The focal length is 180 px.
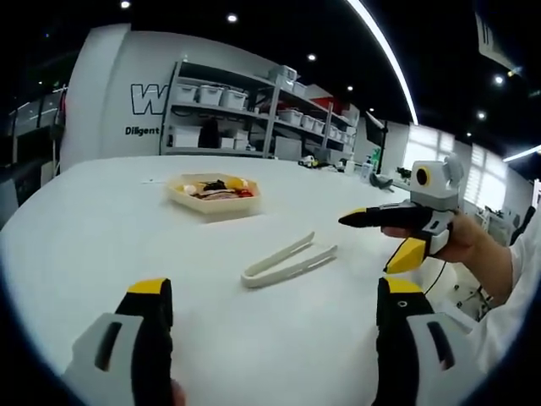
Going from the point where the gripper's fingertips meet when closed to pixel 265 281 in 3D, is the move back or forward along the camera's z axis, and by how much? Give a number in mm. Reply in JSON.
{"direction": "forward", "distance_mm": 47}

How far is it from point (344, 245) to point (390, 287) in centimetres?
19.8

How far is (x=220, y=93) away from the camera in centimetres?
184.5

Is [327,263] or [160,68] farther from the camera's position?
[160,68]

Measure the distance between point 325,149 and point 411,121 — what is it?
3.404 metres

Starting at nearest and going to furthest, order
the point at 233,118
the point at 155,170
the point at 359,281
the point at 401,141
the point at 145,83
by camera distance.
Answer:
the point at 359,281 < the point at 155,170 < the point at 145,83 < the point at 233,118 < the point at 401,141

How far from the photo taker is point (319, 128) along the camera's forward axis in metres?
3.310

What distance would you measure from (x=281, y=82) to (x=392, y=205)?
2818 mm

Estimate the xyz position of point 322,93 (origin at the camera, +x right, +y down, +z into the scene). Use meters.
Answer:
(1.193, -2.706, 3.724)

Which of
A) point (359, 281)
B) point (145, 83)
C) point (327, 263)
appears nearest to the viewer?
point (359, 281)

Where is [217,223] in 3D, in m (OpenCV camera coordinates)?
(-0.092, 0.034, 0.278)

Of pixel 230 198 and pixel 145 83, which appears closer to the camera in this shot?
pixel 230 198

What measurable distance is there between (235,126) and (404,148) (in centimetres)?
469.8

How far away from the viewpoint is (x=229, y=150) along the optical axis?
2357mm

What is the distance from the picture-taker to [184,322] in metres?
0.107

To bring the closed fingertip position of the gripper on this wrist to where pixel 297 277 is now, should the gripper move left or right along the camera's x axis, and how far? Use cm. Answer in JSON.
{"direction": "right", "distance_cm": 2.8}

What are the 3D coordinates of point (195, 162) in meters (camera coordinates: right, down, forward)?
(-0.373, -0.188, 0.774)

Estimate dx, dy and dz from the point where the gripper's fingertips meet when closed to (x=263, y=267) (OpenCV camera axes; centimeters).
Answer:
(-1.0, 2.4, 7.0)

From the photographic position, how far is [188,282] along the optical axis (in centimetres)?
14.9

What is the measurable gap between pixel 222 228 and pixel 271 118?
2.475m

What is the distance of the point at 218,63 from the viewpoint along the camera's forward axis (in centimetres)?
210.1

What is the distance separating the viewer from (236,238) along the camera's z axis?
24.6cm

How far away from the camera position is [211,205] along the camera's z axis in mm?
283

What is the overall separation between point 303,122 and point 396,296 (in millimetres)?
3316

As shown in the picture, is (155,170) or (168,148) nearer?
(155,170)

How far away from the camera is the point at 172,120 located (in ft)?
6.855

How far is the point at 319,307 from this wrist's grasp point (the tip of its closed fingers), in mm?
75
